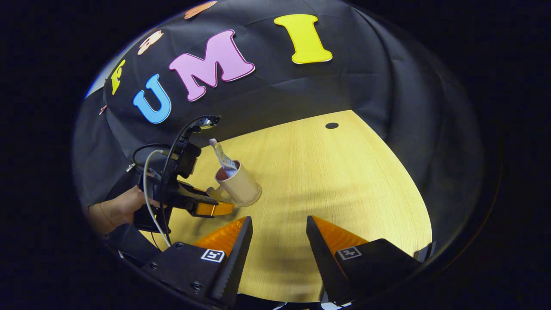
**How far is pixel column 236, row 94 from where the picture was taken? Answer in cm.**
I'd say 53.3 centimeters.

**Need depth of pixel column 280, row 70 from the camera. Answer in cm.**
About 44.2 centimeters from the camera.

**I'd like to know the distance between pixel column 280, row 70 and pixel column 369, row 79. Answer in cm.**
Looks like 39.2 centimeters.

